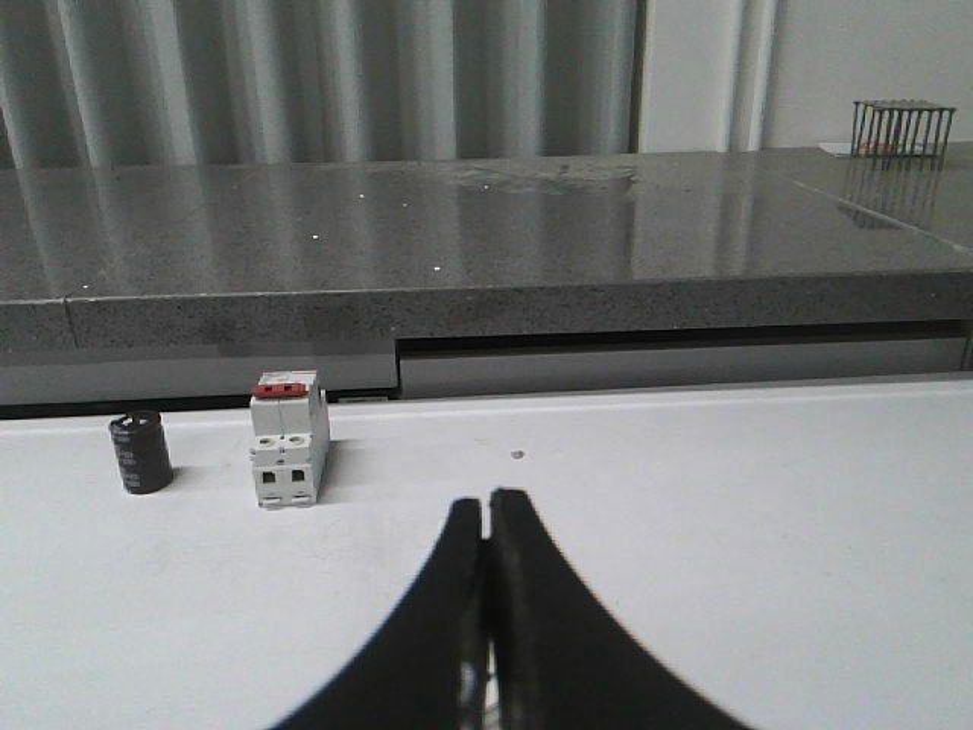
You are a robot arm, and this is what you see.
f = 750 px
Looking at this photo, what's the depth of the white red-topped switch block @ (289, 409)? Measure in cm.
45.2 cm
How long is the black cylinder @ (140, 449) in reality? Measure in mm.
52 mm
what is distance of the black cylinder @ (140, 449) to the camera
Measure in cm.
46.6 cm
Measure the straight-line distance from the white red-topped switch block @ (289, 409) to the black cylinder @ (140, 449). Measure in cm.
10.0 cm
